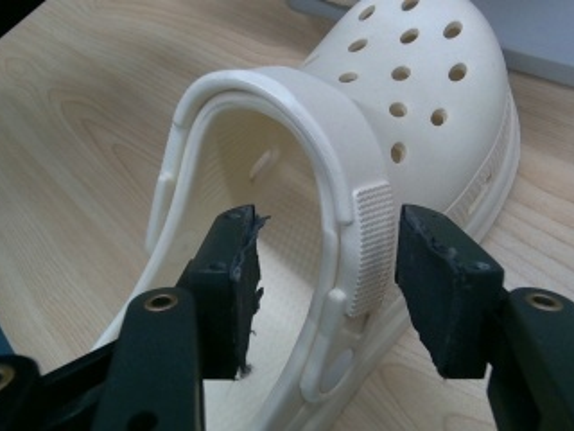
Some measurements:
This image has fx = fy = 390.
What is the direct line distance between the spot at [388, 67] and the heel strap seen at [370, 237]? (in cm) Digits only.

8.2

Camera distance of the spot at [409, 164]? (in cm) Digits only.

13.1

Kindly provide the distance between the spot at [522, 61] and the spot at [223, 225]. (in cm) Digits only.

20.2

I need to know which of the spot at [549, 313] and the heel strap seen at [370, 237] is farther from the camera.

heel strap seen at [370, 237]

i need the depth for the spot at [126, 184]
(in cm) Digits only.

26.3

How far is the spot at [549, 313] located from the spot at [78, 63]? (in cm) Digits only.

39.8

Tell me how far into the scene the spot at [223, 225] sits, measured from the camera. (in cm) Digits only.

9.1

